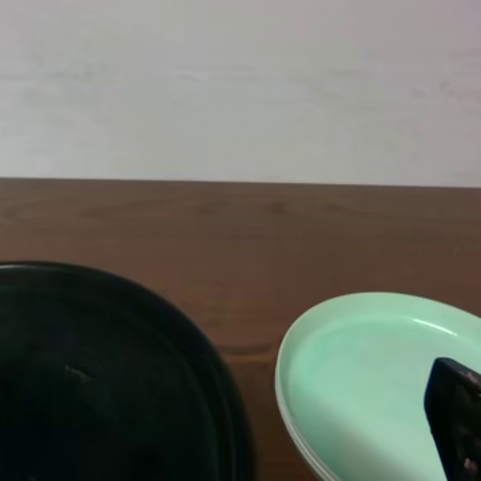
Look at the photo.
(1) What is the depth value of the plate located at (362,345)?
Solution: Approximately 32.6 cm.
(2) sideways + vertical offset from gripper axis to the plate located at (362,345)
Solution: 11.9 cm right, 13.7 cm down.
